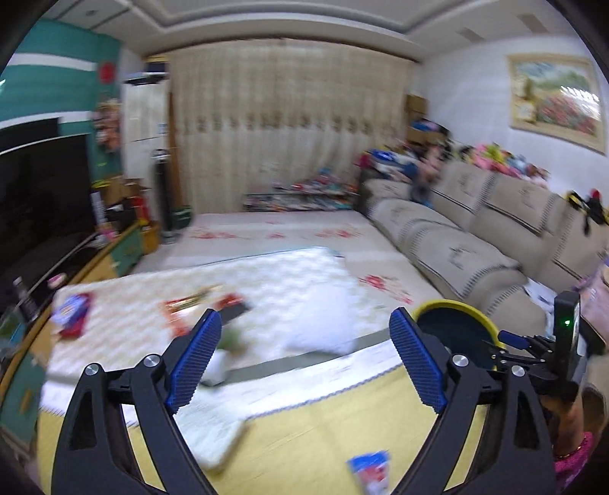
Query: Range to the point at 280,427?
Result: 0.20 m.
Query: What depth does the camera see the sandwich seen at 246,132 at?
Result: Not visible.
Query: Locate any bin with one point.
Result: 453,306
